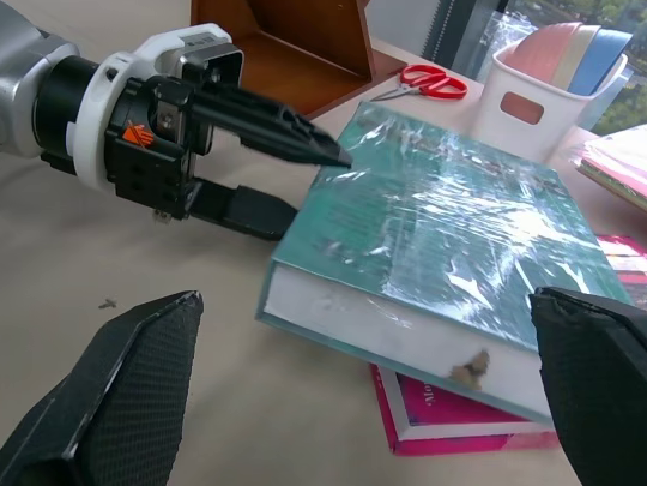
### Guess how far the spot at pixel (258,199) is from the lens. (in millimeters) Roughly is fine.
272

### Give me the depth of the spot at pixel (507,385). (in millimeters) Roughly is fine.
191

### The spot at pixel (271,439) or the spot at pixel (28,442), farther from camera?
spot at pixel (271,439)

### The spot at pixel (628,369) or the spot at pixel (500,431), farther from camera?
spot at pixel (500,431)

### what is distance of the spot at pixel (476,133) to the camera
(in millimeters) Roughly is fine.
502

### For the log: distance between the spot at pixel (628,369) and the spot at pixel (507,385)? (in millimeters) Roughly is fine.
135

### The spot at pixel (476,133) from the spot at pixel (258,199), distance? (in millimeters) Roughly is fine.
317

